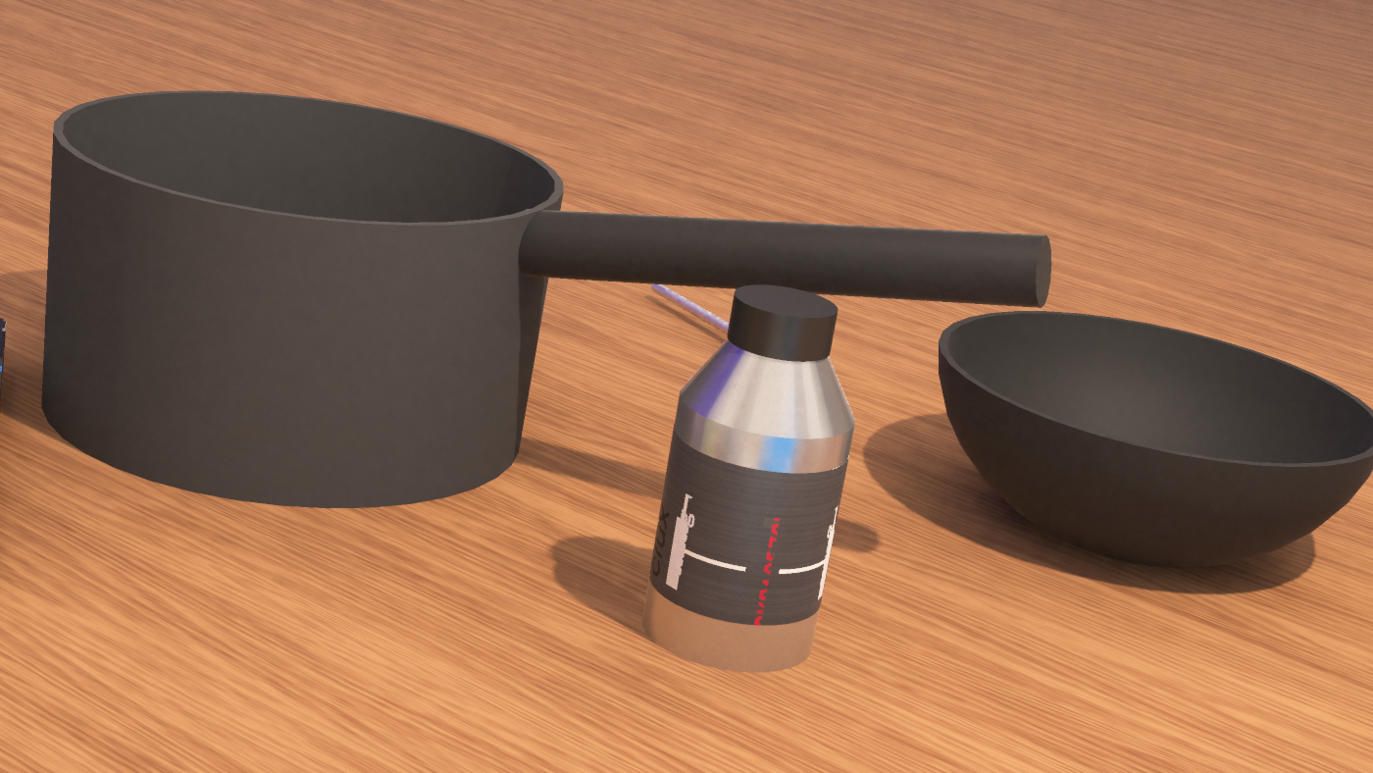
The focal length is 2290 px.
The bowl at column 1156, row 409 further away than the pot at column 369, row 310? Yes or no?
Yes.
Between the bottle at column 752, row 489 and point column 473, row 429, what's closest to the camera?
bottle at column 752, row 489
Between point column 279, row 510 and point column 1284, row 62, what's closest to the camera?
point column 279, row 510
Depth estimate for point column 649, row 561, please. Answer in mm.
727
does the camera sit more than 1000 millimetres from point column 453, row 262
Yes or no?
No.
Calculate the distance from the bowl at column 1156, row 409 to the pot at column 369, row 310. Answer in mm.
329
